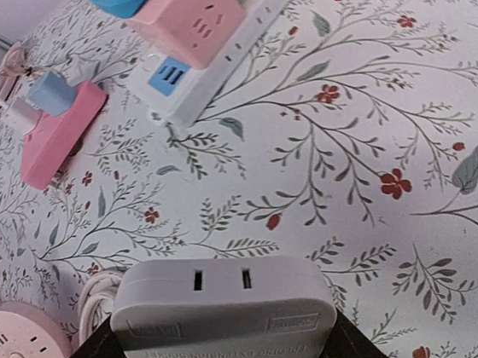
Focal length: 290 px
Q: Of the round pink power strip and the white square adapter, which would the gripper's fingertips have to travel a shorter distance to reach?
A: The white square adapter
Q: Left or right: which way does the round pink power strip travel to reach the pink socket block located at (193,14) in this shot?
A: Right
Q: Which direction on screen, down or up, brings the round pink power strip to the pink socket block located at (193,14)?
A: Up
